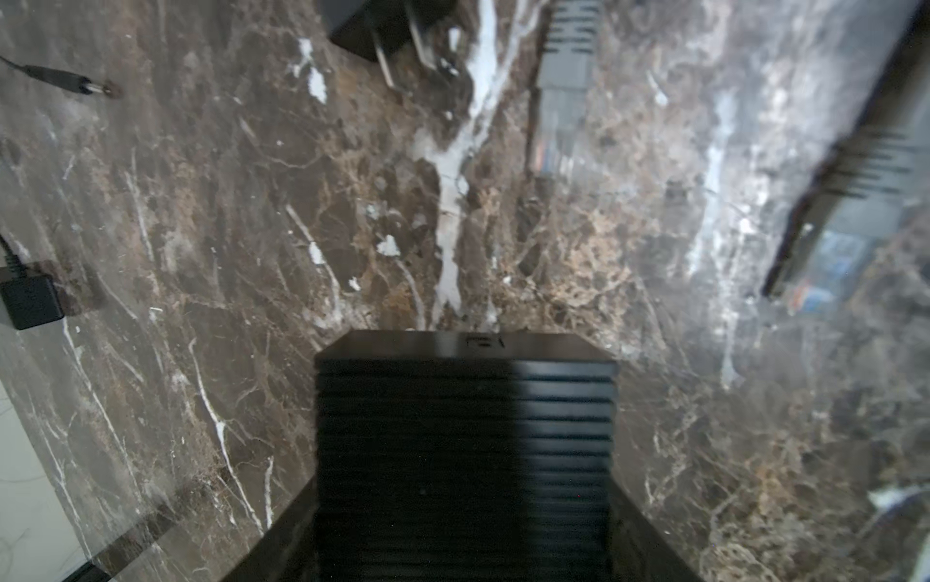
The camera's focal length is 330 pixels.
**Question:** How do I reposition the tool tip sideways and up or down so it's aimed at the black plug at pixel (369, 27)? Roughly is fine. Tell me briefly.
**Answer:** 25 millimetres to the left and 109 millimetres up, roughly.

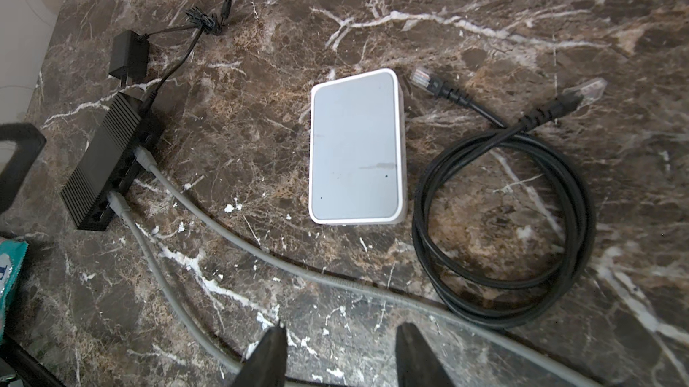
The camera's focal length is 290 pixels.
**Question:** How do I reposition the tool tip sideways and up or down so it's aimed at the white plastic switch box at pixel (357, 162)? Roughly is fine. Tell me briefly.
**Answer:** 13 millimetres to the right and 6 millimetres up, roughly.

